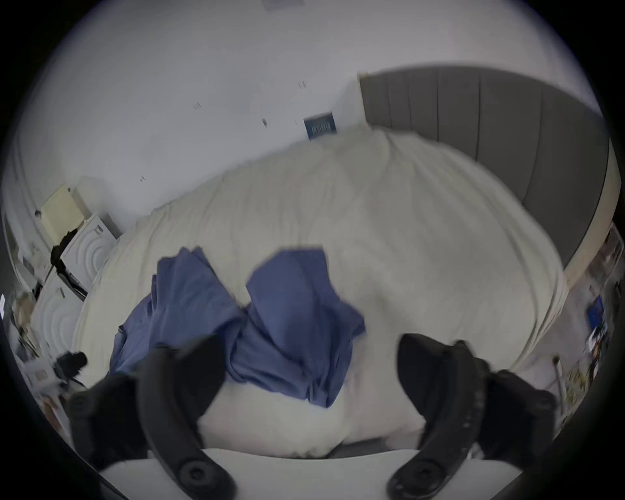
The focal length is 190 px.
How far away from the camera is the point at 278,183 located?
546 mm

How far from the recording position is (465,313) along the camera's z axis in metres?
0.18

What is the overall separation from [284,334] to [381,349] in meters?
0.12

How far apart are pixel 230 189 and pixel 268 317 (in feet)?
2.00

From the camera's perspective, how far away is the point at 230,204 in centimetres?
54.8

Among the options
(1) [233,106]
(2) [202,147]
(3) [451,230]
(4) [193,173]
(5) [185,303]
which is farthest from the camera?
(4) [193,173]

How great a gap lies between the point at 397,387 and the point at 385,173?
17.51 inches

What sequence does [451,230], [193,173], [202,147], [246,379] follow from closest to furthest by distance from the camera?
[246,379], [451,230], [202,147], [193,173]

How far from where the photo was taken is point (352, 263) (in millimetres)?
285

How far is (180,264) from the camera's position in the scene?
37.2 cm

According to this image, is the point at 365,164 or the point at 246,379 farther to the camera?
the point at 365,164

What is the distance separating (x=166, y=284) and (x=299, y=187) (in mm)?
420

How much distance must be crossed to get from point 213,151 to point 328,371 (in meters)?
1.23

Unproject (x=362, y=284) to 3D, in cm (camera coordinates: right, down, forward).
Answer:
(7.2, 4.9, 25.9)

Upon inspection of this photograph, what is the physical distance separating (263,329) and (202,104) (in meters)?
1.20

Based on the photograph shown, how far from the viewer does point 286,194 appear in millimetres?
478

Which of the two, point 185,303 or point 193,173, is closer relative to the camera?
point 185,303

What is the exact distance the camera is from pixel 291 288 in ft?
0.76

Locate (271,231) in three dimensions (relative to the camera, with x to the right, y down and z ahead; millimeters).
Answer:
(-89, -40, 389)

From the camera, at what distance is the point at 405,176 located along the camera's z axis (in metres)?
0.39

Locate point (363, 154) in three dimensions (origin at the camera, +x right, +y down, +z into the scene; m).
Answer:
(0.162, -0.309, 0.530)

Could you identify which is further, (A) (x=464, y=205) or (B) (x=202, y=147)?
(B) (x=202, y=147)

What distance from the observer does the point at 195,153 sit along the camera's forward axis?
900 mm
